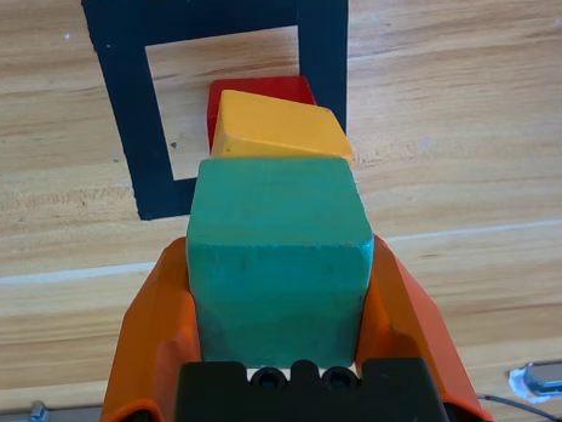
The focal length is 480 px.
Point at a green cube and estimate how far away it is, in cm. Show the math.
Position in the image: (280, 233)
Opposite edges: (188, 262), (371, 262)
Size in the image = 371 - 188 = 183 px
Actual size ~ 4.0 cm
Depth = focal length * actual size / size in the image = 480 * 4.0 / 183 = 10.5 cm
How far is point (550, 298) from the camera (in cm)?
27.6
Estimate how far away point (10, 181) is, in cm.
22.5
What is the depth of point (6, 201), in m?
0.231
